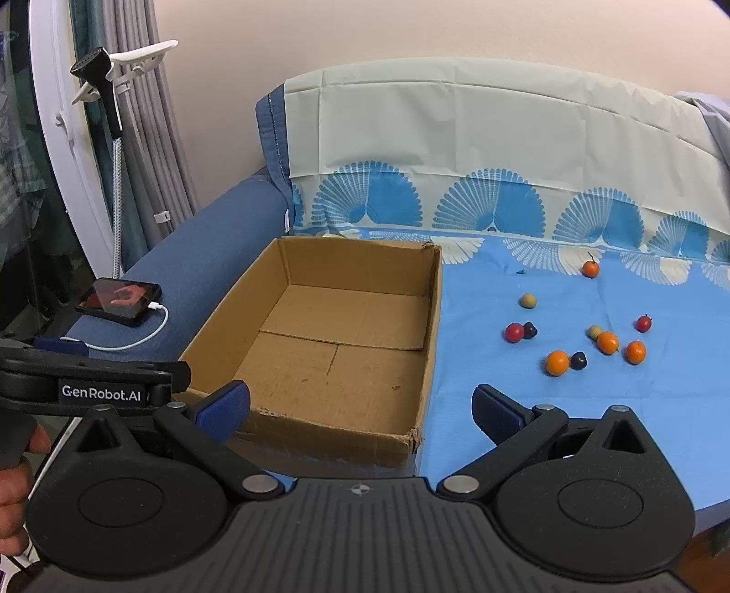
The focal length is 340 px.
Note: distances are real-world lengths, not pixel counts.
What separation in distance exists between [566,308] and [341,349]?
0.41m

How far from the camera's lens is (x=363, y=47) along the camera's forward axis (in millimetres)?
712

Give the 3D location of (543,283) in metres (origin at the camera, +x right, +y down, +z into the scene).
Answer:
(0.359, -0.045, 0.610)

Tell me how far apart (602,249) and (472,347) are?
1.588 ft

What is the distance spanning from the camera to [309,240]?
22.27 inches

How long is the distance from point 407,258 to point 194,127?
910 millimetres

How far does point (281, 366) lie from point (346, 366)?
0.310 feet

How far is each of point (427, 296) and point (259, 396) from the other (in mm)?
318

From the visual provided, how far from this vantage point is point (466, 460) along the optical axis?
37.0cm

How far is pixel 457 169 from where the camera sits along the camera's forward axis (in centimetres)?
70.3

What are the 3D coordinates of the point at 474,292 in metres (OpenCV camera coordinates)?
(0.210, -0.026, 0.616)

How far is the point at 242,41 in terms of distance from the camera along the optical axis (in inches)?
28.91

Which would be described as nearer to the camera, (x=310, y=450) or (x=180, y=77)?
(x=310, y=450)

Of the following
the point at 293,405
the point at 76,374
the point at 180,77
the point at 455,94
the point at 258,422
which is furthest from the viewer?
the point at 180,77

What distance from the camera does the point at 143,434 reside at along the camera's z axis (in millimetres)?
75

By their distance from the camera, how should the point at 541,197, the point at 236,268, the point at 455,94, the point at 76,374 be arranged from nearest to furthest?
the point at 76,374, the point at 236,268, the point at 455,94, the point at 541,197

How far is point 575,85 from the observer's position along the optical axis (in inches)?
21.46

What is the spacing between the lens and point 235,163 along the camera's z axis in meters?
1.00

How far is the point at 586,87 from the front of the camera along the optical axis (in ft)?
1.77

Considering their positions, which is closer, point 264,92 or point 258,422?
point 258,422

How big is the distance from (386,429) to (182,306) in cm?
32.9

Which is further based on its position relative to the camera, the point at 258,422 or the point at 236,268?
the point at 236,268

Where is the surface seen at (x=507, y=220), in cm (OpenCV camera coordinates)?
(33.8, -19.9, 73.0)
